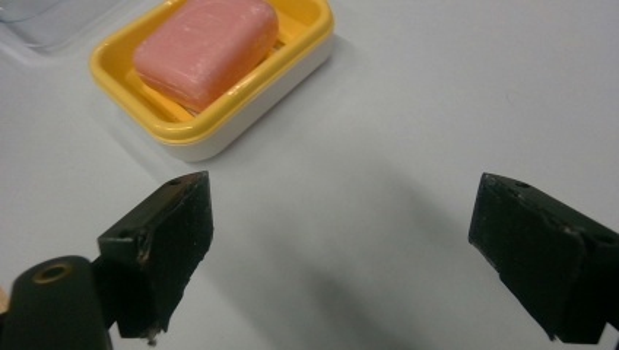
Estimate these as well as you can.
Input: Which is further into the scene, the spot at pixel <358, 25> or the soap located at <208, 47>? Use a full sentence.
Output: Measured from the camera, the farther of the spot at pixel <358, 25> and the soap located at <208, 47> is the spot at pixel <358, 25>.
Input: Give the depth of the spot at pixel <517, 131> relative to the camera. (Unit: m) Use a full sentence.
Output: Relative to the camera, the spot at pixel <517, 131> sits at a depth of 0.19 metres.
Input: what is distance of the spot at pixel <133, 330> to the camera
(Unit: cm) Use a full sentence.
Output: Measured from the camera, the spot at pixel <133, 330> is 7 centimetres away.
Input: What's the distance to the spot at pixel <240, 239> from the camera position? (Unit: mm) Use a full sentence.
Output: In this image, the depth of the spot at pixel <240, 239> is roughly 165 millimetres.
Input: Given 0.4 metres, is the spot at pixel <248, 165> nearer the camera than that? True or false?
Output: True.
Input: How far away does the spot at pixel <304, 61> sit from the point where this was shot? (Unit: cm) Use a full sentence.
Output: From the lens, the spot at pixel <304, 61> is about 18 centimetres away.
